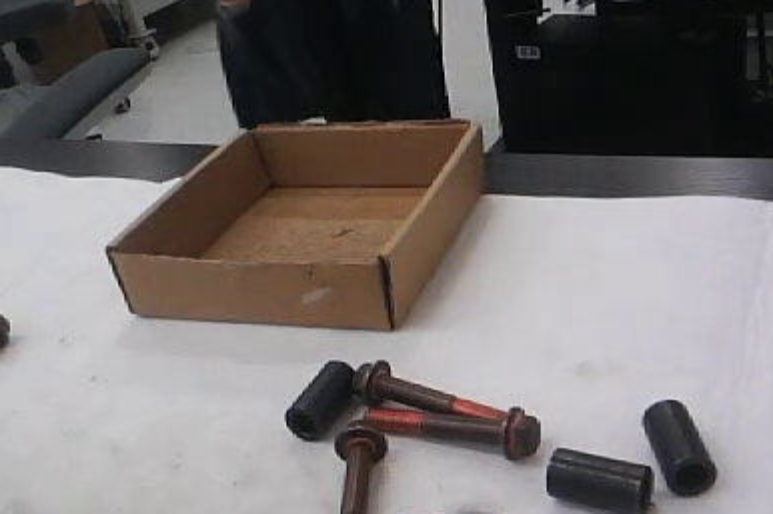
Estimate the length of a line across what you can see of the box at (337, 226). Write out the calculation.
True size ≈ 17.6 cm
Opposite edges: (120, 234), (462, 223)
Apparent size = sqrt((462 - 120)^2 + (234 - 223)^2) = 342 px
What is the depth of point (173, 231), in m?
0.534
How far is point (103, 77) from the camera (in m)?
1.172
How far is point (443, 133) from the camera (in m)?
0.564
